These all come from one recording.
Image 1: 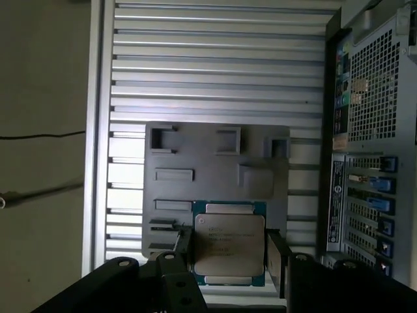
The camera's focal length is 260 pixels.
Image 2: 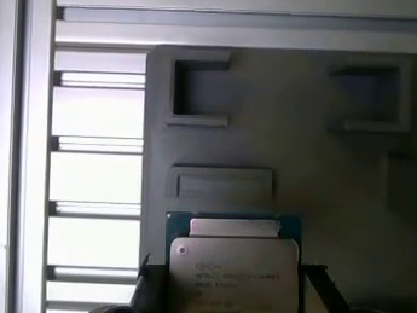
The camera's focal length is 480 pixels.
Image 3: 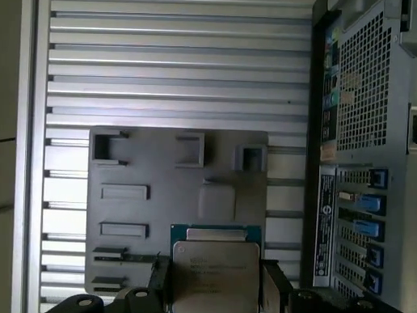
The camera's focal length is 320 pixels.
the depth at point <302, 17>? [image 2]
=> 0.286 m
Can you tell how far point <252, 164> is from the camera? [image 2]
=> 0.283 m
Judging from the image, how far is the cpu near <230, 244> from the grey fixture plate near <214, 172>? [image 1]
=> 0.234 m
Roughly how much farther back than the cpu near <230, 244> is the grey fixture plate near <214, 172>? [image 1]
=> 0.232 m
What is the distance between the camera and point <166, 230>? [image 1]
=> 0.370 m
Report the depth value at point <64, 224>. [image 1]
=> 1.237 m
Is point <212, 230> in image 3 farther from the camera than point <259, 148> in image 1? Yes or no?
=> No
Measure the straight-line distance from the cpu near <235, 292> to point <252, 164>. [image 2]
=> 0.133 m
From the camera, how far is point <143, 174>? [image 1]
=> 0.390 m
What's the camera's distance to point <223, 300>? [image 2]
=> 0.157 m
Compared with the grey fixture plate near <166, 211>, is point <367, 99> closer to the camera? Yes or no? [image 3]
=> Yes
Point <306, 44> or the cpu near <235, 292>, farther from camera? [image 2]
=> Point <306, 44>
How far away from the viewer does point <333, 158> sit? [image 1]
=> 0.372 m
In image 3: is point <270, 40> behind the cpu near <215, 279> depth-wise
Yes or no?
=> Yes
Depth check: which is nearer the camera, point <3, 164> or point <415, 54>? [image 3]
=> Point <415, 54>
